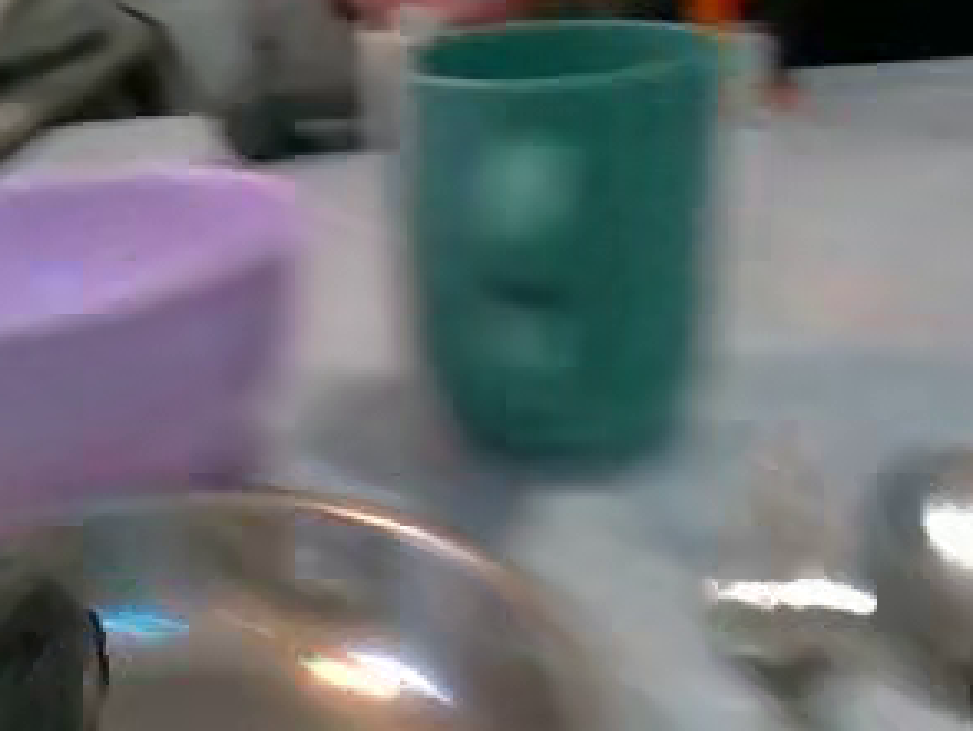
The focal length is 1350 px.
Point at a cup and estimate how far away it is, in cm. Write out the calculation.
Location: (557, 229)
Endpoints: (408, 244), (709, 244)
Size in pixels = 709 - 408 = 301 px
Real size ≈ 6.9 cm
Distance = focal length × real size / size in pixels = 1350 × 6.9 / 301 = 30.9 cm
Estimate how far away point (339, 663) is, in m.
0.247
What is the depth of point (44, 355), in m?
0.246
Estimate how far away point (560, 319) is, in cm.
30.1
